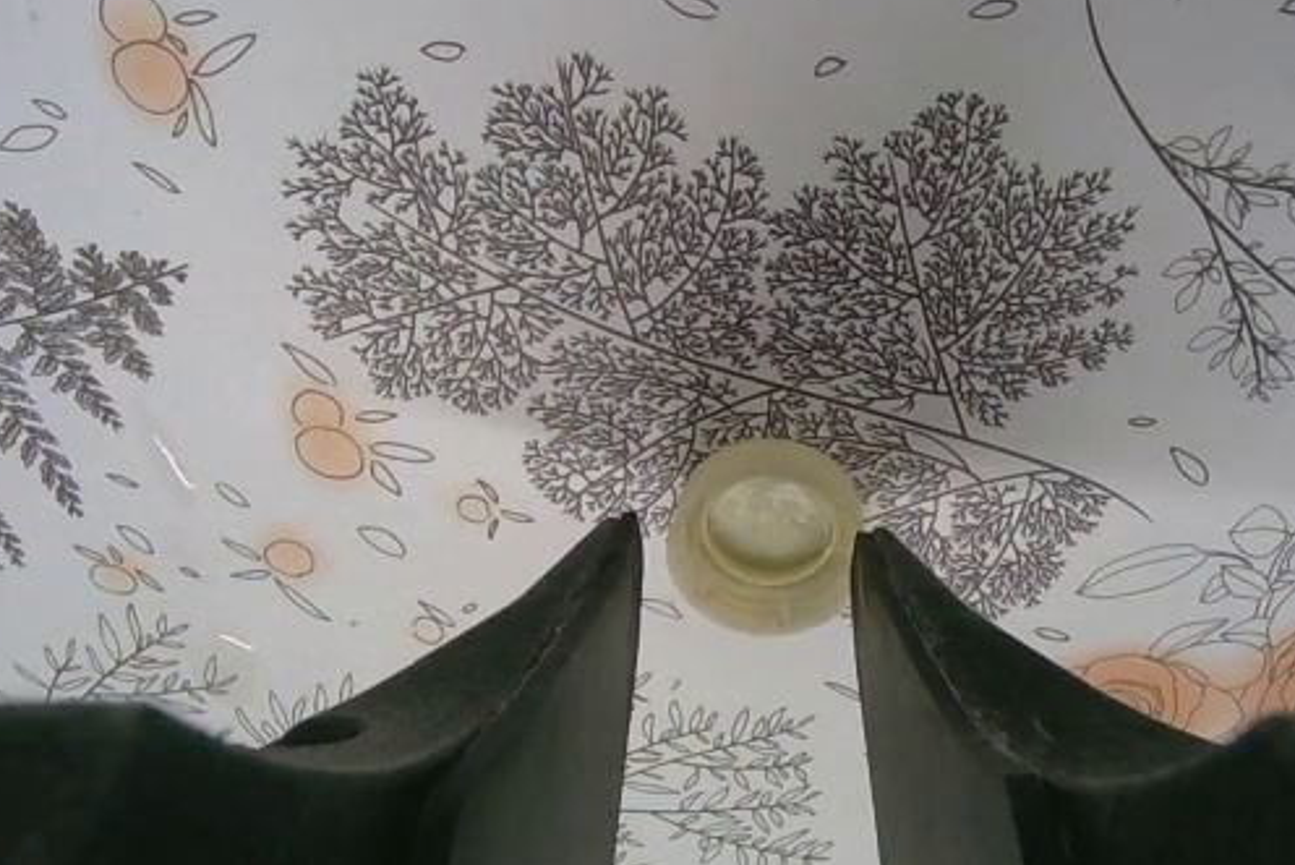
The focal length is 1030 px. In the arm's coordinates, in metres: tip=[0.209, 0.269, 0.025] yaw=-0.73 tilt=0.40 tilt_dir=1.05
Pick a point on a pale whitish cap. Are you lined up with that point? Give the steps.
Pale whitish cap: pixel (766, 523)
Spot straight below the gripper: (750, 515)
Gap right in the image ≈ 0.003 m
Gap up in the image ≈ -0.002 m
Image right, in the arm's axes = (cos(yaw), sin(yaw)) = (cos(-0.73), sin(-0.73)) = (0.745, -0.667)
Image up, in the arm's axes = (-sin(yaw), cos(yaw)) = (0.667, 0.745)
Move = gap right × image right + gap up × image up = 0.003 × (0.745, -0.667) + (-0.002) × (0.667, 0.745) = (0.001, -0.003) m
New position = tip + move = (0.209, 0.269) + (0.001, -0.003) = (0.210, 0.266) m
Length of the move = √(0.001² + (-0.003)²) = 0.003 m
Lined up (within 0.02 m)? 0.003 < 0.02, so yes
